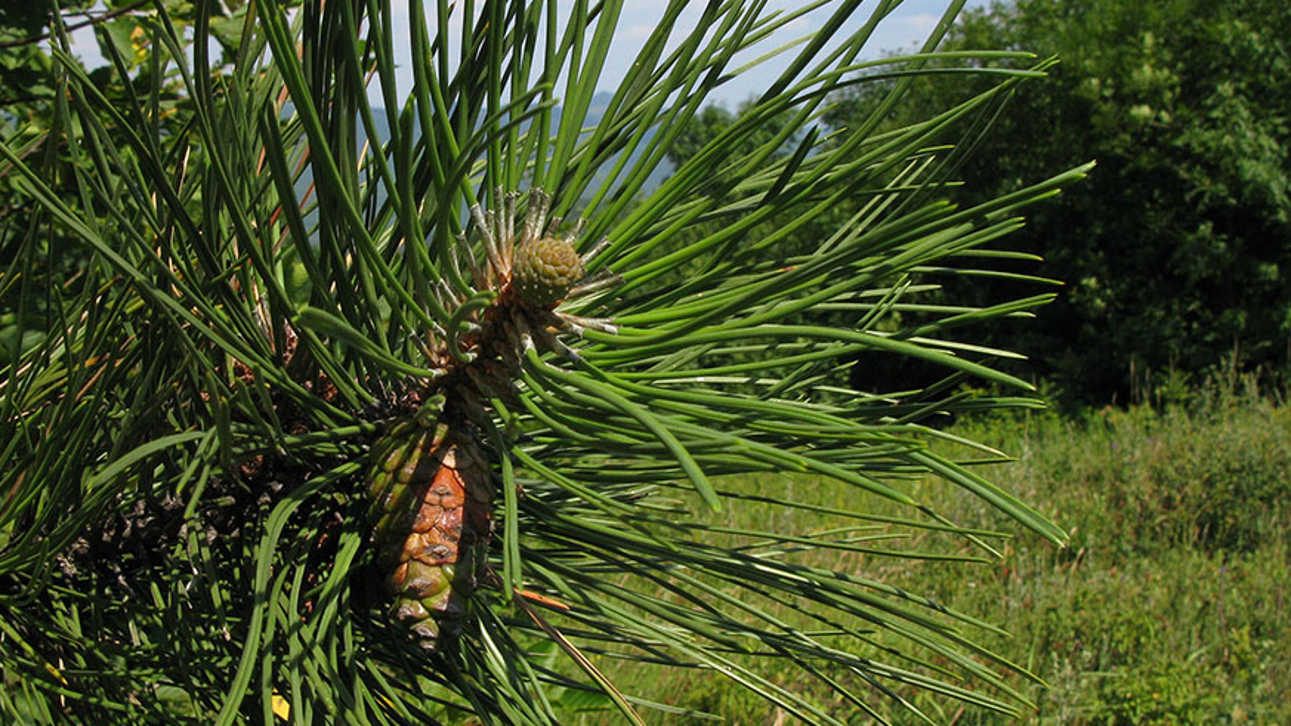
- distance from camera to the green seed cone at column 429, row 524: 327 mm
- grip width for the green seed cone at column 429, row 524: 30 mm
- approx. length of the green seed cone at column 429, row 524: 56 mm
